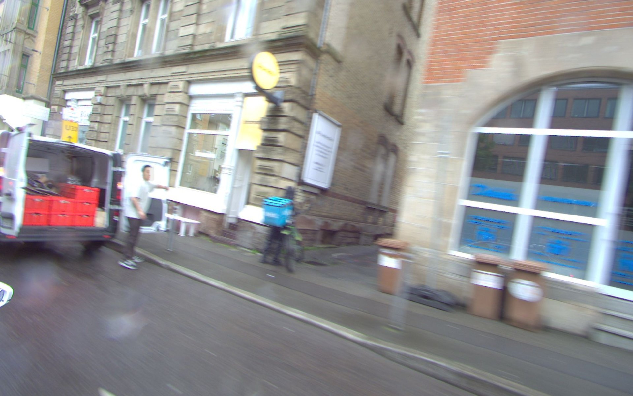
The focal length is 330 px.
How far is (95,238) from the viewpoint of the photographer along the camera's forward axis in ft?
18.9

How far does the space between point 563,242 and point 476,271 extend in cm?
146

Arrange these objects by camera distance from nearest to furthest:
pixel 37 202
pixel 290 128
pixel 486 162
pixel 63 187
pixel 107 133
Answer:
pixel 37 202 < pixel 63 187 < pixel 290 128 < pixel 486 162 < pixel 107 133

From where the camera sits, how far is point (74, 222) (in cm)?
582

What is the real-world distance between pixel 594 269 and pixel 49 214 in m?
8.67

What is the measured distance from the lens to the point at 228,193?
897 centimetres

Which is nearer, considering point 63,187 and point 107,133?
point 63,187

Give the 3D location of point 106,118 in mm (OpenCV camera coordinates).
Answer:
(-8346, -3353, 12826)

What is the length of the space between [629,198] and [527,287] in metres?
5.47

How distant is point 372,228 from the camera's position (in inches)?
497

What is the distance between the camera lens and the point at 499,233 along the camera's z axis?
5533mm

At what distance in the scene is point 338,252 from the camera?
9668mm

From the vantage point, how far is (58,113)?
50.4ft

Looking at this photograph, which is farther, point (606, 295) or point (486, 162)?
point (486, 162)

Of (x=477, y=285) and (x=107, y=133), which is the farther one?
(x=107, y=133)

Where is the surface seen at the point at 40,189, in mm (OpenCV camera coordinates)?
(-4883, -291, 5717)

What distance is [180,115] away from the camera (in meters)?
10.1

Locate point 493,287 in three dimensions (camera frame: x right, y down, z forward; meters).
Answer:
(2.61, 1.15, 4.84)

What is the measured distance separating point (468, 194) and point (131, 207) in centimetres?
597

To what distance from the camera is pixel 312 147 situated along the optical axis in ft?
27.8

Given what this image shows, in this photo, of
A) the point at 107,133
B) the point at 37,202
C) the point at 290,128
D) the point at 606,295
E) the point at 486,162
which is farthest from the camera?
the point at 107,133

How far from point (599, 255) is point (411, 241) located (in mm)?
2713

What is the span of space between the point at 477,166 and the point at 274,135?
6175 mm
